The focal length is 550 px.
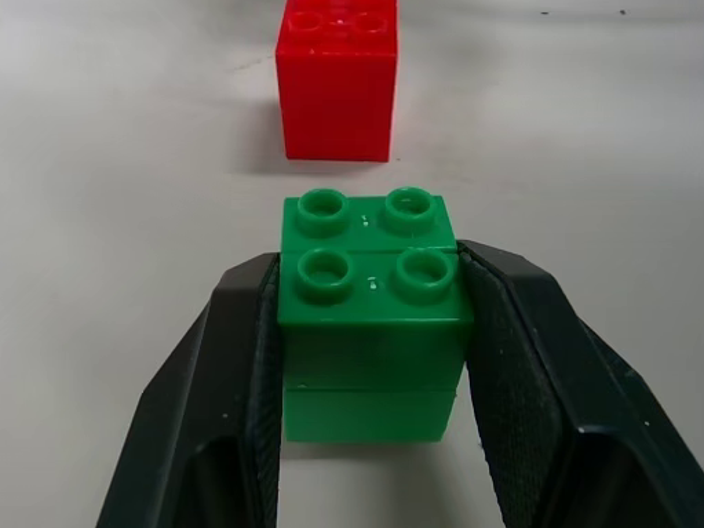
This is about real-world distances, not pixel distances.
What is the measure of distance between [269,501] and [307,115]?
10.2cm

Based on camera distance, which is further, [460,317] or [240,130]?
[240,130]

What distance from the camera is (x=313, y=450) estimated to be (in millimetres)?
98

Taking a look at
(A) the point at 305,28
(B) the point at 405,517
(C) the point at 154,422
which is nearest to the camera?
(C) the point at 154,422

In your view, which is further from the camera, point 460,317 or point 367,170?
point 367,170

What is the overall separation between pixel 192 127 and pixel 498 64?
0.105 metres

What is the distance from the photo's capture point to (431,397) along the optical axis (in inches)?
3.90

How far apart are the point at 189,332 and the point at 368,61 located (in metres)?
0.086

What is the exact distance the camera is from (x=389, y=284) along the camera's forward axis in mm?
88

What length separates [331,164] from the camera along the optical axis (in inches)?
6.17

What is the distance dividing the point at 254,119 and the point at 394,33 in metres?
0.054

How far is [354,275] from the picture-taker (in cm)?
8.6

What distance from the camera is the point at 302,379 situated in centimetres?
9.2

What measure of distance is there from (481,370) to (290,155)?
0.308 feet

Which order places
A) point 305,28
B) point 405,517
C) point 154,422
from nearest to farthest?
point 154,422
point 405,517
point 305,28

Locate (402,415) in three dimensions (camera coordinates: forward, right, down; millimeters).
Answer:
(102, 9, 28)

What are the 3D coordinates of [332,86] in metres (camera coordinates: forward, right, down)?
(0.137, -0.005, -0.045)

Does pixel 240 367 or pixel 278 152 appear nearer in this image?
pixel 240 367

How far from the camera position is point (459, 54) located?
0.187 meters

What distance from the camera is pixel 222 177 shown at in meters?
0.153

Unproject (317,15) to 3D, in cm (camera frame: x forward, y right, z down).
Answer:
(13.5, -0.9, -6.3)

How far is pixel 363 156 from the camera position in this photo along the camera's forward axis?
0.512 ft
